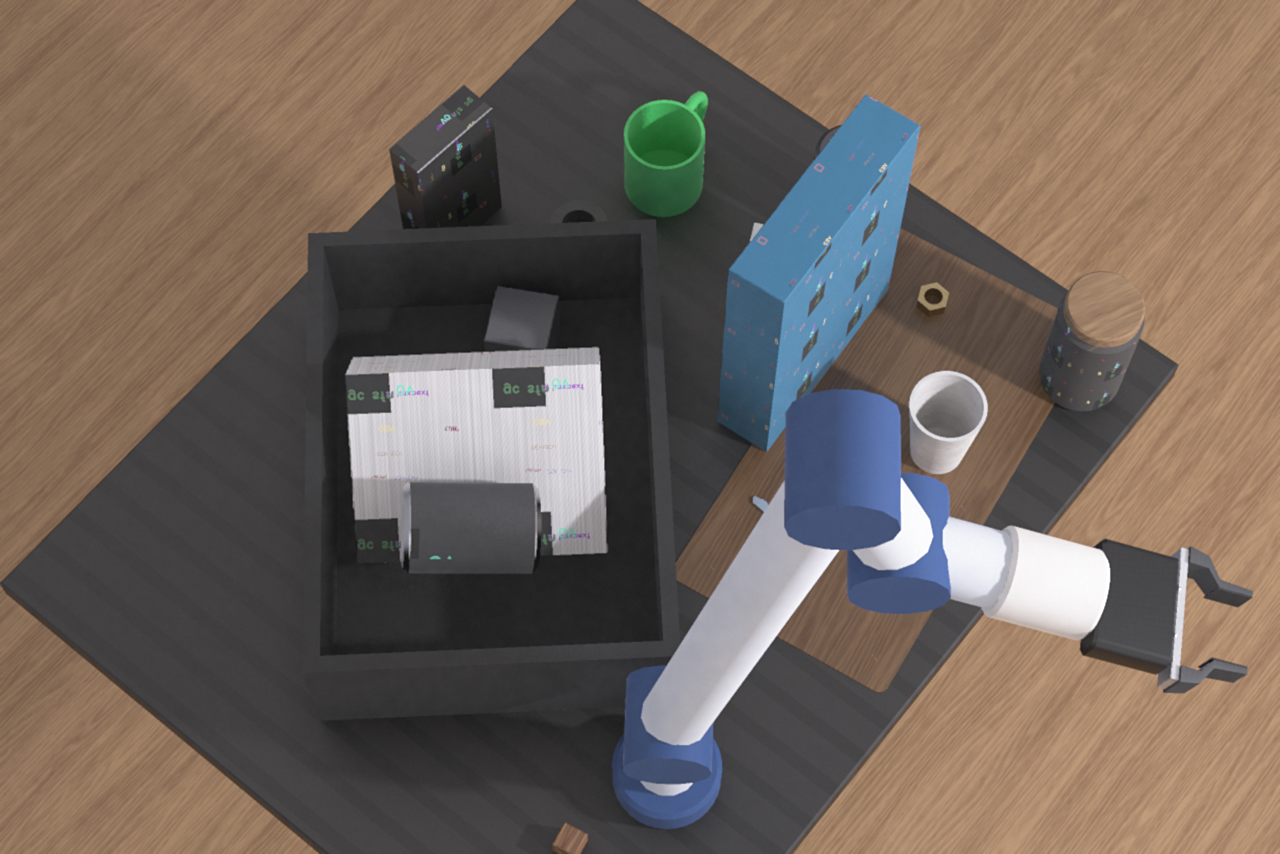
Query: Work out how far the mug at (665, 155) is from the camera's viewpoint.
Result: 2.26 metres
Query: Please report the distance between the lens and the box at (814, 271).
Result: 1.91 metres
Query: What's the z-distance of the cup at (944, 420) from the camera?
Result: 2.13 metres
Query: Judging from the image, how far is the mug at (665, 155) from the cup at (944, 420)?
Result: 0.37 metres
Query: Would you say pixel (799, 613) lies more than 1 metre from where the camera is? True or false?
Result: true
Query: How far does pixel (770, 271) lie from the point of view of this shot?
Result: 1.90 metres
Query: Tell me the distance from the viewpoint to pixel (485, 475).
Result: 2.02 metres
